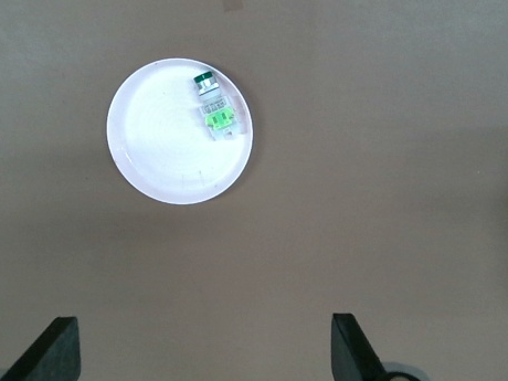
**Planning a pinch grasp: is the plate narrower than the 10 cm finger gap?**
no

**Find the depth of the component.**
52.0 cm

**how far apart the plate at pixel x=156, y=141 and the component at pixel x=215, y=108**
9.4 cm

**Distance of the plate from the lens?**
55.5 cm

